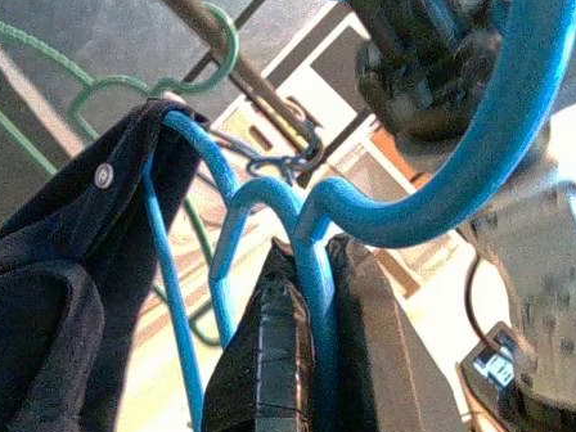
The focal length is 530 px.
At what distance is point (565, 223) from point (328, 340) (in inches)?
7.11

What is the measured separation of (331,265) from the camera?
8.6 centimetres

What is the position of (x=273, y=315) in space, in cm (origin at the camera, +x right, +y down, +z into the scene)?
(-0.2, 1.4, 7.5)

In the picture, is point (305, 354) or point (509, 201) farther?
point (509, 201)

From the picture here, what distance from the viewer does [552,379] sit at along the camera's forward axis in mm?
245

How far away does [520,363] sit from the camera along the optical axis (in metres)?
0.258

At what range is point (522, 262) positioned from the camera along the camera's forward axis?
234 millimetres

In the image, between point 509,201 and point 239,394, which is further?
point 509,201

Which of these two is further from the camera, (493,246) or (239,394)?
(493,246)

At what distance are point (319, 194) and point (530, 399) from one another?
0.721ft

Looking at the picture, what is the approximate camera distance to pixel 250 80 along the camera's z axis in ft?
1.506

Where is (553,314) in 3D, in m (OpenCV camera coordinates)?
(0.115, 0.043, 0.235)

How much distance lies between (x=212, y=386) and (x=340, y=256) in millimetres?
29

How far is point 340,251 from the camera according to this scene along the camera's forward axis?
0.088 meters

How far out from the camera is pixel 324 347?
0.077 meters

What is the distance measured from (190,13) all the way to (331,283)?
240 mm

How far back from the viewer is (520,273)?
9.28 inches

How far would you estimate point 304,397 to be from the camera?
0.066 metres

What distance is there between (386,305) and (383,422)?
0.019 m

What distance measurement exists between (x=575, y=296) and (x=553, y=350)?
1.13 inches

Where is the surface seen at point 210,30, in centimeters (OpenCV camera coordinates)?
(-4.5, -10.7, 29.9)
